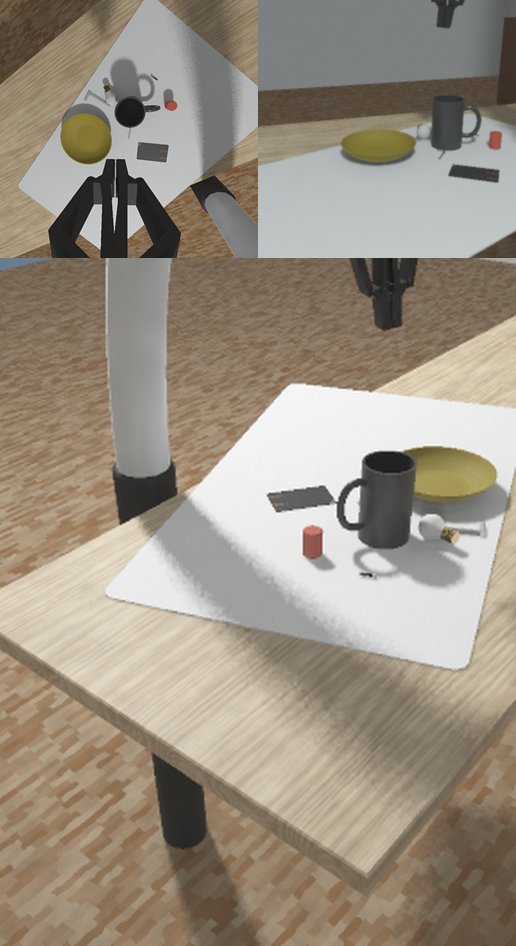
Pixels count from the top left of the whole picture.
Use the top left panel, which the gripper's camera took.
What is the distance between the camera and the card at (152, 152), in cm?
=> About 43.6cm
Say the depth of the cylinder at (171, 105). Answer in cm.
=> About 37.1cm
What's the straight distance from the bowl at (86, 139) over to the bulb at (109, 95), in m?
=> About 0.151m
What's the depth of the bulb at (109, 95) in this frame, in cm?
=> About 37.4cm
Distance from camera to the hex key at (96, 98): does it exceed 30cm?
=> Yep
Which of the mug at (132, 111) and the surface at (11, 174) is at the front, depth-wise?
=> The mug at (132, 111)
